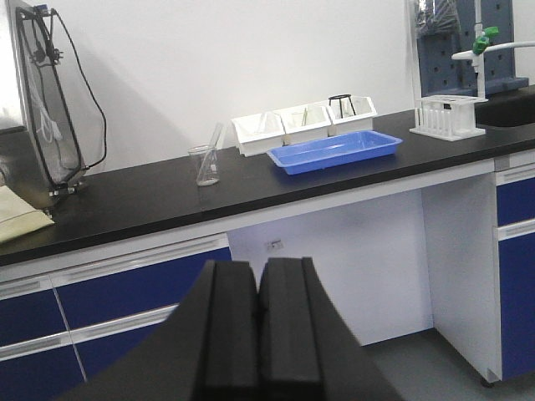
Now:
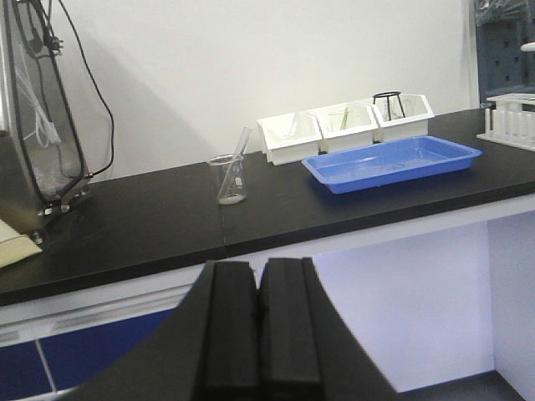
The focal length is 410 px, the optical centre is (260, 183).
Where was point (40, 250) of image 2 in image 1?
[53, 222]
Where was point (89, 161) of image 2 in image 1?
[85, 155]
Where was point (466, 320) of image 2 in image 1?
[408, 285]
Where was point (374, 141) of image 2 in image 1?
[328, 135]
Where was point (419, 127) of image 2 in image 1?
[365, 123]
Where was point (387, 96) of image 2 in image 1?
[339, 98]
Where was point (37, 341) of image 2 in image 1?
[54, 289]
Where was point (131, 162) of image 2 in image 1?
[121, 157]
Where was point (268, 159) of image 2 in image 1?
[240, 152]
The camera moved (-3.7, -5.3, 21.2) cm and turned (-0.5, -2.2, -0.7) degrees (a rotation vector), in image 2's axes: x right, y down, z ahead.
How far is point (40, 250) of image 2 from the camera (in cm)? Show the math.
Match in image 1: (53, 222)
Lens distortion: small
Corrected for the turn = (53, 222) rotated by (0.5, 2.2, 0.7) degrees = (72, 215)
Disparity in y = 215 - 250 = -35 px
Pixels from centre = 215 - 183 = 32 px
Depth = (focal length * move down - pixels from centre * move ahead) / disparity = (410 * (-5.3) - 32 * 21.2) / (-35) = (-2173 - 678.4) / (-35) = -2851.4 / (-35) = 81.5 cm
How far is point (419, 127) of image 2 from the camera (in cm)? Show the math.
Match in image 1: (365, 123)
Lens distortion: small
Corrected for the turn = (365, 123) rotated by (0.5, 2.2, 0.7) degrees = (383, 120)
Disparity in x = 383 - 419 = -36 px
Pixels from centre = 383 - 260 = 123 px
Depth = (focal length * move right - pixels from centre * move ahead) / disparity = (410 * (-3.7) - 123 * 21.2) / (-36) = (-1517 - 2607.6) / (-36) = -4124.6 / (-36) = 114.6 cm
